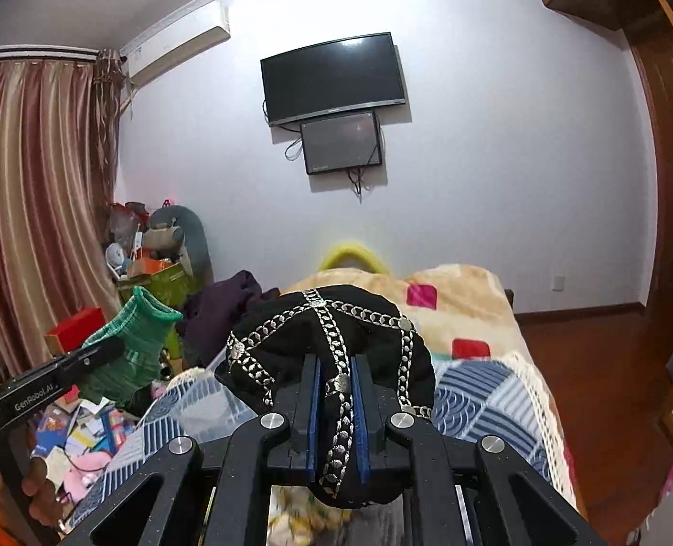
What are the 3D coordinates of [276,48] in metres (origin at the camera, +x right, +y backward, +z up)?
(-0.333, -1.320, 1.308)

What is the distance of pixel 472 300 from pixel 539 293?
1125mm

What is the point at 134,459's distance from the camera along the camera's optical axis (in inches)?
10.48

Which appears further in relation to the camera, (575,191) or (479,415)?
(575,191)

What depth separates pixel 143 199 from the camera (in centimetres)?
176.9

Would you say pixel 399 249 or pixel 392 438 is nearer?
pixel 392 438

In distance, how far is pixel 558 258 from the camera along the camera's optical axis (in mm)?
1379

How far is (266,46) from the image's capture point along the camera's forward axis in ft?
4.33

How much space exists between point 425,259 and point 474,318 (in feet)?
2.96

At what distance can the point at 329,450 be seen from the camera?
90mm

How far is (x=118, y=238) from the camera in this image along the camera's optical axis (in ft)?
5.30

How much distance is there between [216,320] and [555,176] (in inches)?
69.16

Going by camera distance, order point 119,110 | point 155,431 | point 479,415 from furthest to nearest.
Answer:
point 119,110
point 155,431
point 479,415

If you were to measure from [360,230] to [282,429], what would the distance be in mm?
1541

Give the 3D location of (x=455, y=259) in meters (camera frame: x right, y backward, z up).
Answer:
(0.652, -1.524, 0.081)

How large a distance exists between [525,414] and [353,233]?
4.640 ft

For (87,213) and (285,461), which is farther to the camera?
(87,213)

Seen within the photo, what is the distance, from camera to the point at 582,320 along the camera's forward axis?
4.628ft

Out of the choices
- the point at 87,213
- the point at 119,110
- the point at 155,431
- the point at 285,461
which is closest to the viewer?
the point at 285,461

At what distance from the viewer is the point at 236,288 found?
0.86m

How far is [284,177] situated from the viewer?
5.127ft

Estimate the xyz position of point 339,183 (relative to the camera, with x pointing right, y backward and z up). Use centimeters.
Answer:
(1.6, -152.2, 47.6)

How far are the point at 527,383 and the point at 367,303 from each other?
261 millimetres
